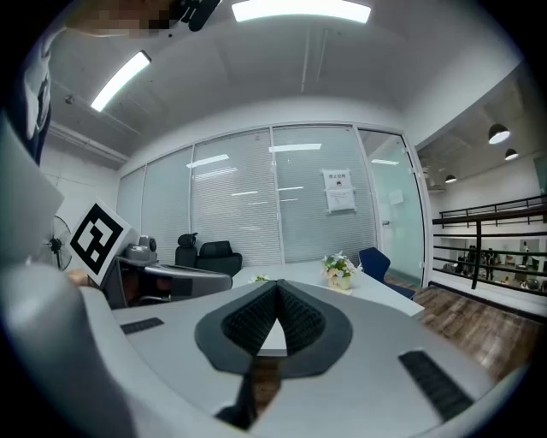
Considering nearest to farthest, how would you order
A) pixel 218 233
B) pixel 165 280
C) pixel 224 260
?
pixel 165 280
pixel 224 260
pixel 218 233

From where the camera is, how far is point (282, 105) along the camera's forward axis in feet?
4.789

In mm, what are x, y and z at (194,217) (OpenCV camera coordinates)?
(-999, 2, 1415)

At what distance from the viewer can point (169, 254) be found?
1399 mm

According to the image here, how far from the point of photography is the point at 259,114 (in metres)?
1.471

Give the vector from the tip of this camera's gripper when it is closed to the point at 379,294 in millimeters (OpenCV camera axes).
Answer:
(497, 316, 360)

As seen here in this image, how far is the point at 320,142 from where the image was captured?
1.391 meters

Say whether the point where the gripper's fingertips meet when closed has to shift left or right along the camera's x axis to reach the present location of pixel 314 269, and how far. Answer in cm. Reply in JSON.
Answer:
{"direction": "right", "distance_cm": 33.2}

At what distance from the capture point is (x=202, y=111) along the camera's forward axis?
1559 mm

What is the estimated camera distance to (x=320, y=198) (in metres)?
1.338

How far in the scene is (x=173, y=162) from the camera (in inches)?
59.98

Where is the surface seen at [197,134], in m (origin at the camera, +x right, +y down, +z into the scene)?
(-1.167, -1.215, 1.526)

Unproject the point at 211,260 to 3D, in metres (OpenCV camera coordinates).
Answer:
(-0.657, 0.433, 1.188)

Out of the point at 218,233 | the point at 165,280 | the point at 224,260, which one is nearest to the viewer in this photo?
the point at 165,280

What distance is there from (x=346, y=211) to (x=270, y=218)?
82.9cm

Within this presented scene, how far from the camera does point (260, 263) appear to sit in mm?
1309

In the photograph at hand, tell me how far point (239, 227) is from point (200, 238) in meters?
0.519

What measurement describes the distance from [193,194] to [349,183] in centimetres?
187.4

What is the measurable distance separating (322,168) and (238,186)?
3.180ft

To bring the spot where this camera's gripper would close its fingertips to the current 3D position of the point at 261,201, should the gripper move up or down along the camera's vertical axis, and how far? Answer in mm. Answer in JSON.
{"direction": "up", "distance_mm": 226}

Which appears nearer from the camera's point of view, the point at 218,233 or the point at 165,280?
the point at 165,280

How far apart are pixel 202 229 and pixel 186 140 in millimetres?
1387

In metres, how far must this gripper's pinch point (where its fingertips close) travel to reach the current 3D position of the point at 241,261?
1.265

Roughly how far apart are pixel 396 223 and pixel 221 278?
6.750 feet

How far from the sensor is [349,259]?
4.125 ft

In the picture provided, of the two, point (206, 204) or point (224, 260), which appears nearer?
point (224, 260)
